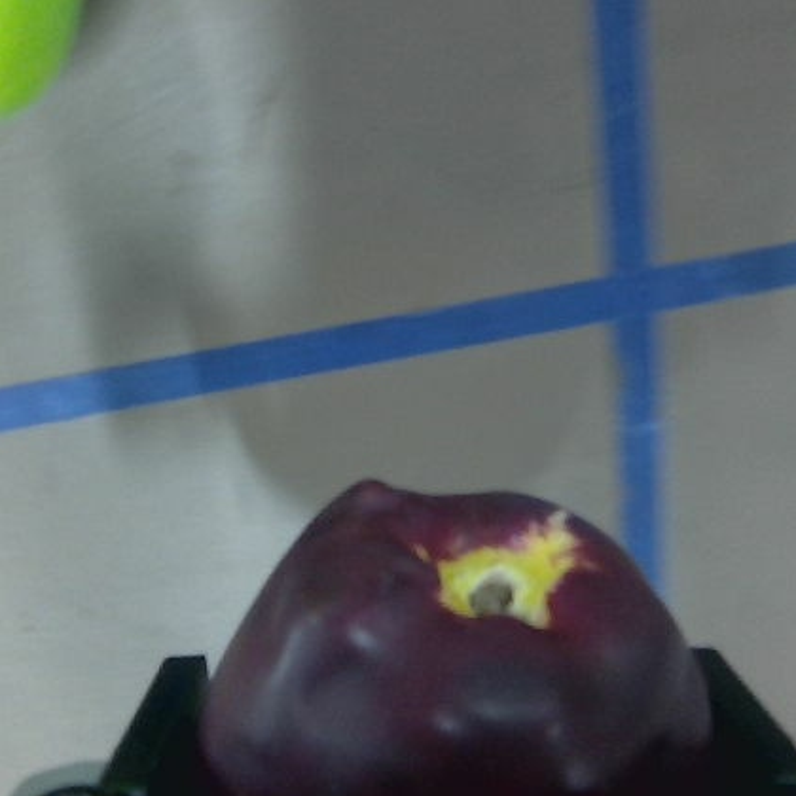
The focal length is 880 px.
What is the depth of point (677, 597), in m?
0.215
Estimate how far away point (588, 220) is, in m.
0.180
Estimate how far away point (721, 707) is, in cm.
12.7
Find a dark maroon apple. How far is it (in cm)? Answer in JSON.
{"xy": [444, 654], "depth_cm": 12.0}
